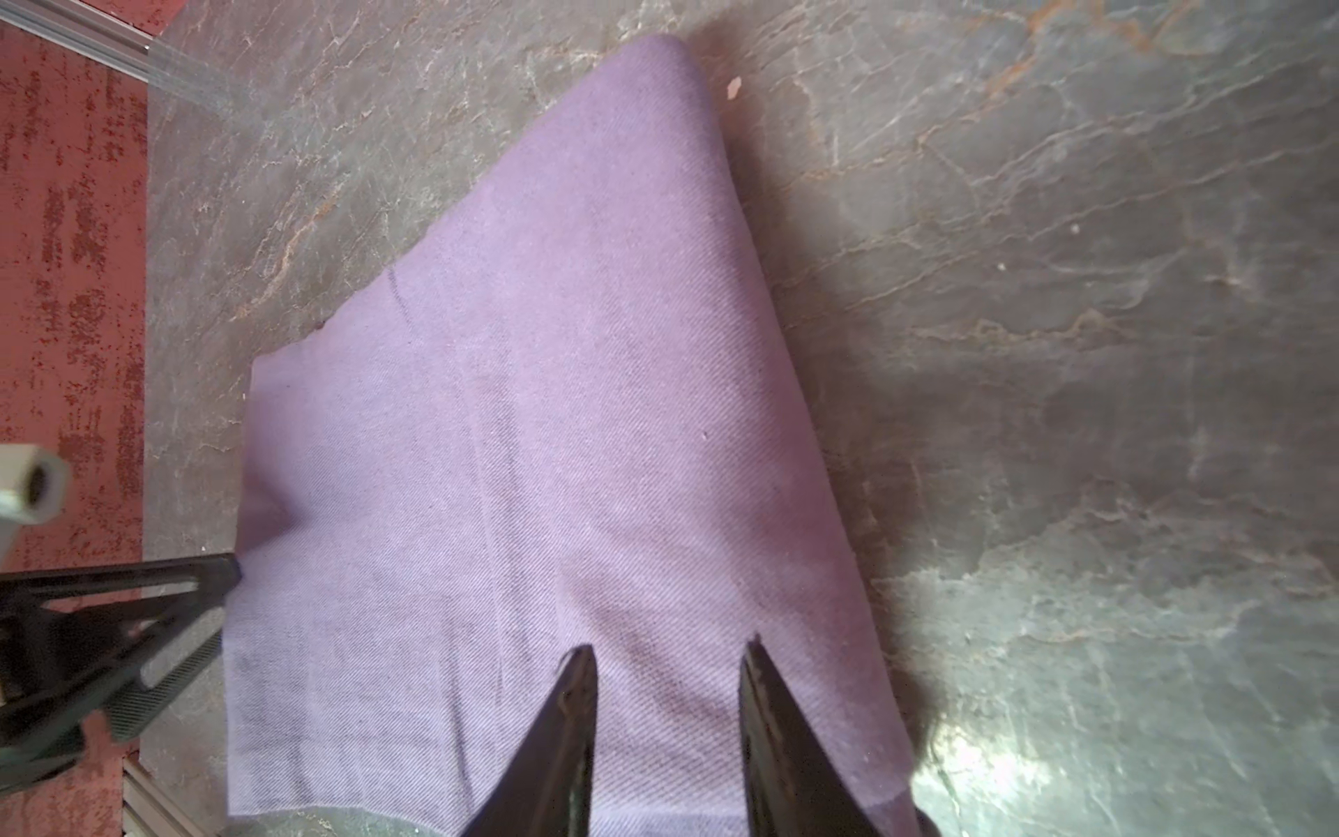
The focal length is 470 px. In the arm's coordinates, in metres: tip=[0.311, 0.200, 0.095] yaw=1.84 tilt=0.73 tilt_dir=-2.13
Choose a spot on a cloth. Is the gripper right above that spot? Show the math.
Cloth: pixel (532, 469)
Where the gripper would land: (743, 610)
Error right in the image ~ -0.081 m
Error up in the image ~ 0.034 m
Image right, in the arm's axes = (cos(yaw), sin(yaw)) = (cos(1.84), sin(1.84)) = (-0.266, 0.964)
Image up, in the arm's axes = (-sin(yaw), cos(yaw)) = (-0.964, -0.266)
Move = error right * image right + error up * image up = -0.081 * (-0.266, 0.964) + 0.034 * (-0.964, -0.266) = (-0.011, -0.087) m
Target = tip + move = (0.311, 0.200) + (-0.011, -0.087) = (0.300, 0.113) m
Distance to move = sqrt((-0.011)**2 + (-0.087)**2) = 0.088 m
Lined up (within 0.02 m)? 0.088 >= 0.02, so no
